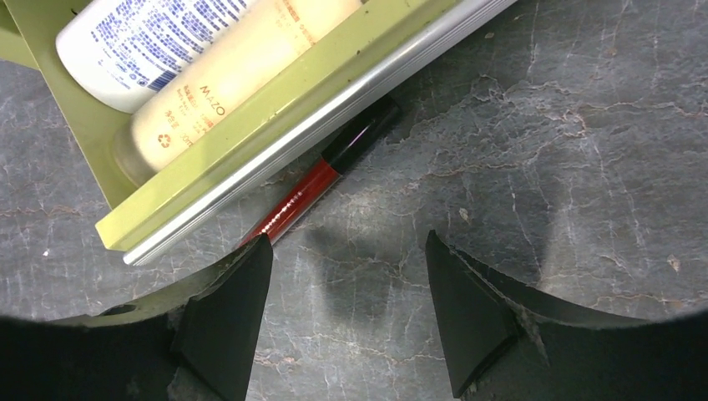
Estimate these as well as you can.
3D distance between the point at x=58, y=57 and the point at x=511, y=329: 19.0 cm.
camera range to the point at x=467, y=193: 15.0 cm.
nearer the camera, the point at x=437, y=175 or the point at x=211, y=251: The point at x=437, y=175.
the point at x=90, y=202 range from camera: 22.6 cm.
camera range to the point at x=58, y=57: 14.7 cm.
